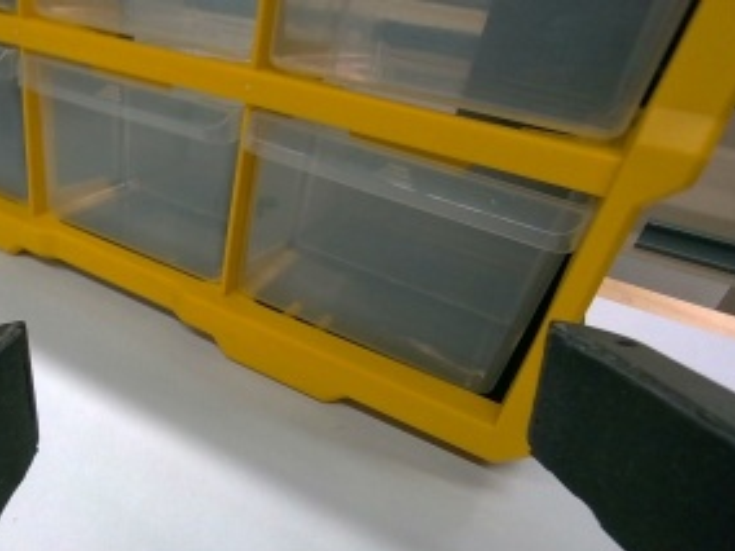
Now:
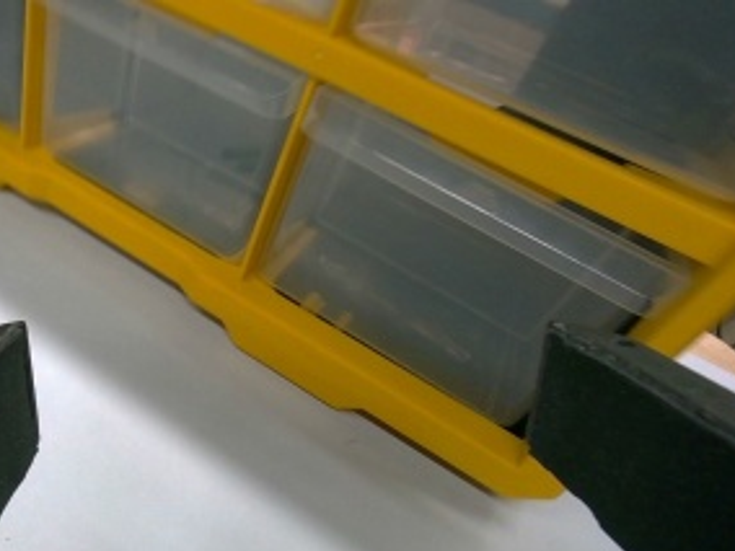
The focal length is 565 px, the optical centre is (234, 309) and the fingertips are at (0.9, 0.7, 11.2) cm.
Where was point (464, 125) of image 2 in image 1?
[378, 119]
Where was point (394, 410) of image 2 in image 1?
[376, 392]
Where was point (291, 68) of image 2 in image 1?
[232, 103]
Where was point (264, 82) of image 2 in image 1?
[210, 117]
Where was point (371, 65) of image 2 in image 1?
[294, 87]
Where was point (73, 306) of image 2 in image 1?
[78, 337]
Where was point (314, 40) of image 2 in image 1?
[241, 74]
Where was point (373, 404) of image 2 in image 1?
[357, 391]
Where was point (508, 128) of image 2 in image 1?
[414, 114]
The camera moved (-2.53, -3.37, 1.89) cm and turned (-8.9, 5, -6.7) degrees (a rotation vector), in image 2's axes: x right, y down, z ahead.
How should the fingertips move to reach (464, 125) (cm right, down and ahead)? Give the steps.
Match in image 1: (378, 119)
Lens distortion: small
Without the rotation = (378, 119) rotated by (8.9, -5, 6.7) degrees = (361, 37)
Parallax in x = 361 - 464 = -103 px
Pixels from centre = 361 - 234 = 127 px
Depth = (focal length * move right - pixels from centre * move ahead) / parallax = (565 * (-2.53) - 127 * 1.89) / (-103) = (-1429.45 - 240.03) / (-103) = -1669.48 / (-103) = 16.2 cm
Right of the camera = (x - centre x) * depth / focal length = (464 - 234) * 16.2 / 565 = 6.6 cm
Down from the camera = (y - centre y) * depth / focal length = (125 - 309) * 16.2 / 565 = -5.3 cm
From the fingertips = (right, down, depth) - fingertips = (6.6, -5.3, 16.2) - (0.9, 0.7, 11.2) = (5.7, -6.0, 5.0) cm
Between the fingers? no
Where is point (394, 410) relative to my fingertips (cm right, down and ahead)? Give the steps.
Match in image 1: (376, 392)
Lens distortion: small
Without the rotation = (376, 392) rotated by (8.9, -5, 6.7) degrees = (318, 316)
Parallax in y = 316 - 410 = -94 px
Pixels from centre = 316 - 309 = 7 px
Depth = (focal length * move down - pixels from centre * move ahead) / parallax = (565 * (-3.37) - 7 * 1.89) / (-94) = (-1904.05 - 13.23) / (-94) = -1917.28 / (-94) = 20.4 cm
Right of the camera = (x - centre x) * depth / focal length = (394 - 234) * 20.4 / 565 = 5.8 cm
Down from the camera = (y - centre y) * depth / focal length = (410 - 309) * 20.4 / 565 = 3.6 cm
From the fingertips = (right, down, depth) - fingertips = (5.8, 3.6, 20.4) - (0.9, 0.7, 11.2) = (4.9, 2.9, 9.2) cm
Between the fingers? no
